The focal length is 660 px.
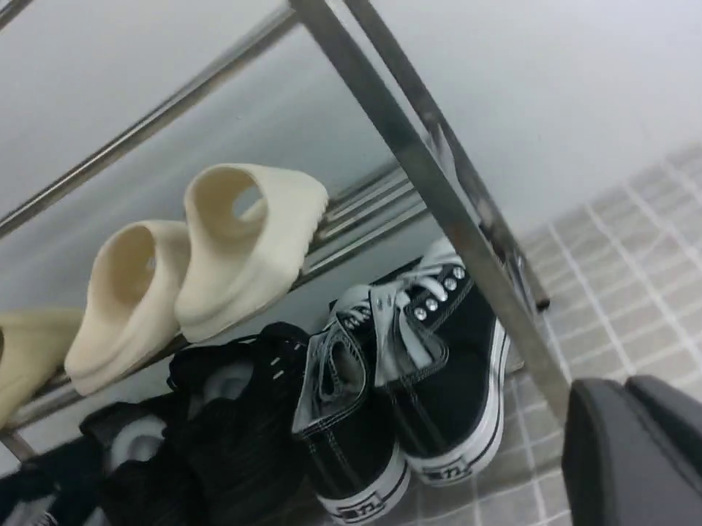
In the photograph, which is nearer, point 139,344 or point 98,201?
point 139,344

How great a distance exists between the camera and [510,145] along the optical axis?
0.736 metres

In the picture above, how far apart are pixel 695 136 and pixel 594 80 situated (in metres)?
0.135

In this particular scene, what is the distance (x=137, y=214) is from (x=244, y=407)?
1.093 ft

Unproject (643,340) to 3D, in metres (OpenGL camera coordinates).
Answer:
(0.235, -0.063, -0.540)

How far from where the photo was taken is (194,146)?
2.389 feet

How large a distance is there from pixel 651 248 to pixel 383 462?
0.339 meters

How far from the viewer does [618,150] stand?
2.429ft

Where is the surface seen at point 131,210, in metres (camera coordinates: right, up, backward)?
(-0.254, 0.061, -0.764)

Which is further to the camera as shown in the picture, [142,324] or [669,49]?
[669,49]

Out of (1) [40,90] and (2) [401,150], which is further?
(1) [40,90]

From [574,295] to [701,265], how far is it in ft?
0.372

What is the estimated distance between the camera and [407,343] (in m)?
0.511

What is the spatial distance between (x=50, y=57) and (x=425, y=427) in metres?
0.532

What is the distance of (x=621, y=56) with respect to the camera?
0.692 metres

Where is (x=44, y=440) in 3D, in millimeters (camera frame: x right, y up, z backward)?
(-362, -211, -779)

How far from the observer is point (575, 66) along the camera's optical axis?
69.6cm

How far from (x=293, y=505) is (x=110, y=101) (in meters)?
0.453

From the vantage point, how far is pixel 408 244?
0.763 m

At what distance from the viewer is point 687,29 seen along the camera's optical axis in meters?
0.681

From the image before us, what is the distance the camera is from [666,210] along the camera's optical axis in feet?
2.207
